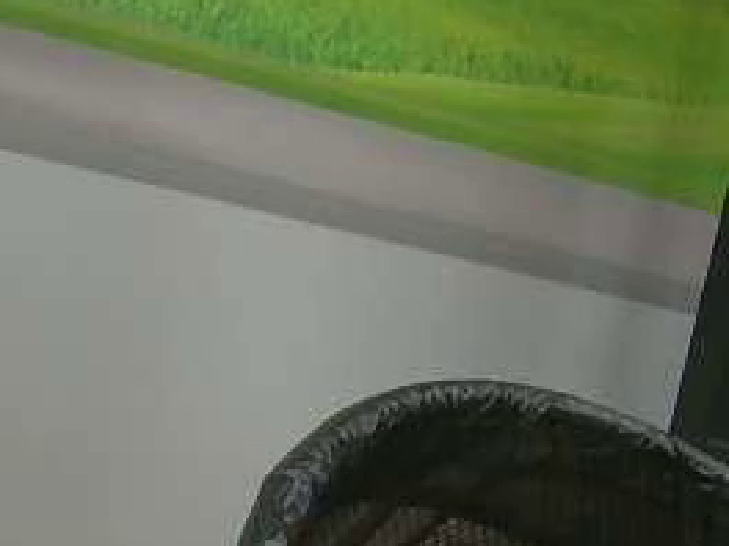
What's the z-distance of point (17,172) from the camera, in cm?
Roughly 75.3 centimeters from the viewpoint.
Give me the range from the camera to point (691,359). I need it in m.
I'd estimate 0.820 meters.
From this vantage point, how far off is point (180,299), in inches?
Roughly 31.4 inches.
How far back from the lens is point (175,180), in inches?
About 31.3 inches from the camera.
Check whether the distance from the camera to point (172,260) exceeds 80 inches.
no
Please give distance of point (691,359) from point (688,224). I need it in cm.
It comes to 17.5 centimeters.
